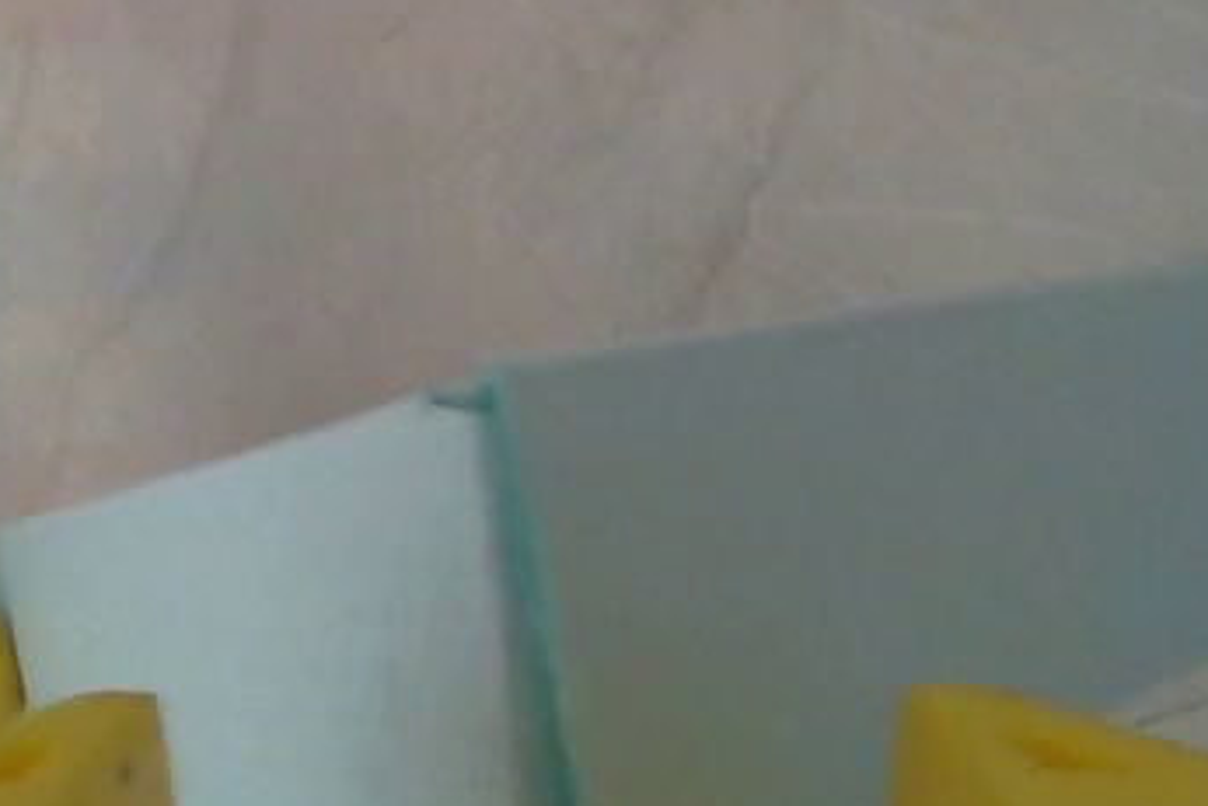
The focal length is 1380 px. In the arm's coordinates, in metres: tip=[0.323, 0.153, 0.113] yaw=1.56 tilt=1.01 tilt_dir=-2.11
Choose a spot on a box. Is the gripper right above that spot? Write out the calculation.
Box: pixel (871, 553)
Spot straight below the gripper: (616, 732)
Error right in the image ≈ 0.001 m
Error up in the image ≈ 0.009 m
Image right, in the arm's axes = (cos(yaw), sin(yaw)) = (cos(1.56), sin(1.56)) = (0.011, 1.000)
Image up, in the arm's axes = (-sin(yaw), cos(yaw)) = (-1.000, 0.011)
Move = error right × image right + error up × image up = 0.001 × (0.011, 1.000) + 0.009 × (-1.000, 0.011) = (-0.009, 0.001) m
Target = tip + move = (0.323, 0.153) + (-0.009, 0.001) = (0.314, 0.154) m
Distance to move = √((-0.009)² + 0.001²) = 0.009 m
Lined up (within 0.02 m)? 0.009 < 0.02, so yes
